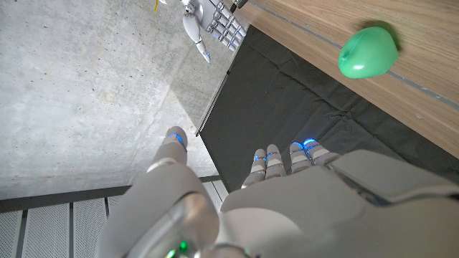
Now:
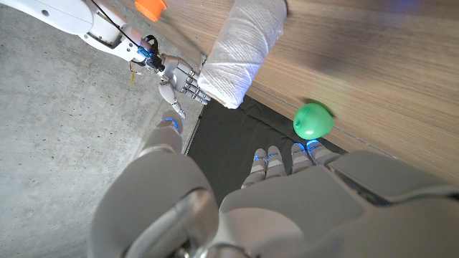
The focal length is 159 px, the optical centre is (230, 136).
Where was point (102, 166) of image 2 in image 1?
[134, 107]
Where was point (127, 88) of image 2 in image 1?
[157, 27]
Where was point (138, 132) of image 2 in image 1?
[167, 78]
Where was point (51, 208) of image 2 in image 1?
[95, 136]
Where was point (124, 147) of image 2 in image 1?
[153, 92]
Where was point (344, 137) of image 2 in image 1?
[403, 92]
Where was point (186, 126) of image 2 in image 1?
[213, 81]
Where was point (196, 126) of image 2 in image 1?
[223, 81]
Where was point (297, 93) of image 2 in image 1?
[355, 14]
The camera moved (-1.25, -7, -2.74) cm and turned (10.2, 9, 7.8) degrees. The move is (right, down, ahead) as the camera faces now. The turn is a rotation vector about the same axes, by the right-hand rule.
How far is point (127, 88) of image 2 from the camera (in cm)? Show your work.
In image 1: (157, 27)
Lens distortion: small, but non-square pixels can throw off triangulation
Depth ≈ 83.1 cm
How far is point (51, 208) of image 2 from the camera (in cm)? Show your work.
In image 1: (95, 136)
Lens distortion: small, but non-square pixels can throw off triangulation
Depth ≈ 86.3 cm
